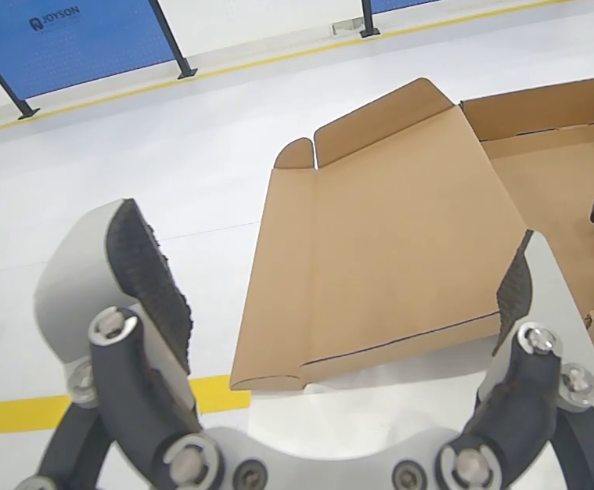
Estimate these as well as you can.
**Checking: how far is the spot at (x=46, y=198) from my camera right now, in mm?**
1985 mm.

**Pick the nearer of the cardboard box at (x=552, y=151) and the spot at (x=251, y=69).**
The cardboard box at (x=552, y=151).

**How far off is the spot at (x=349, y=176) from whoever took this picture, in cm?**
46.5 cm.

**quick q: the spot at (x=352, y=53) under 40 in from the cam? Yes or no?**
No.

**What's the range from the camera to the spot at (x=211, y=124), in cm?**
205.1 cm.

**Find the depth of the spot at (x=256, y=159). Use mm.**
1712 mm.

